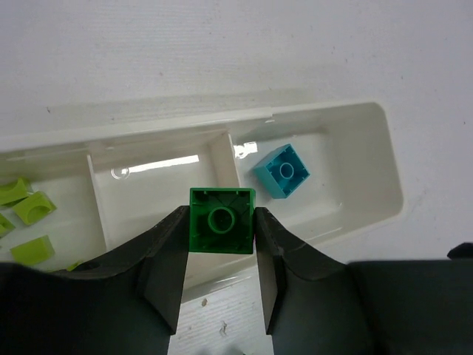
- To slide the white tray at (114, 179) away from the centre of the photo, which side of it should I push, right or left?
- Right
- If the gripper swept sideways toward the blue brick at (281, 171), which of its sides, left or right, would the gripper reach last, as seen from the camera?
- Right
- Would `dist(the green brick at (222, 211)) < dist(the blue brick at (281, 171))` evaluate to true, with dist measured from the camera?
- Yes
